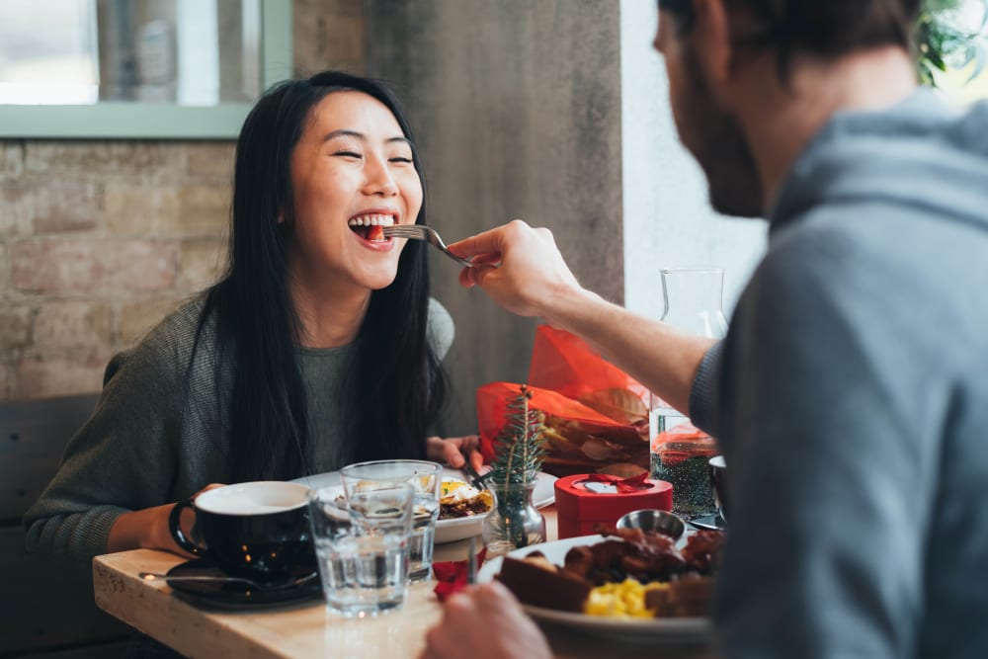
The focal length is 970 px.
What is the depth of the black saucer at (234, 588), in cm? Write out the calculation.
Edge pixels: (165, 579), (321, 593)
True size ~ 15.9 cm
Size in pixels = sqrt((321 - 165)**2 + (593 - 579)**2) = 157 px
Depth = focal length * true size / size in pixels = 970 * 15.9 / 157 = 98.2 cm
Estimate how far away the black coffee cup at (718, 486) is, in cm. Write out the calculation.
Edge pixels: (717, 455), (723, 524)
True size ~ 8.3 cm
Size in pixels = sqrt((723 - 717)**2 + (524 - 455)**2) = 69 px
Depth = focal length * true size / size in pixels = 970 * 8.3 / 69 = 116.7 cm
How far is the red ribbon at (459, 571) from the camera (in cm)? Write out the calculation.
Edge pixels: (433, 571), (486, 554)
True size ~ 5.9 cm
Size in pixels = sqrt((486 - 433)**2 + (571 - 554)**2) = 56 px
Depth = focal length * true size / size in pixels = 970 * 5.9 / 56 = 102.2 cm
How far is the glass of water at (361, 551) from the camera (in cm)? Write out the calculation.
Edge pixels: (362, 492), (362, 617)
True size ~ 12.1 cm
Size in pixels = 617 - 492 = 125 px
Depth = focal length * true size / size in pixels = 970 * 12.1 / 125 = 93.9 cm
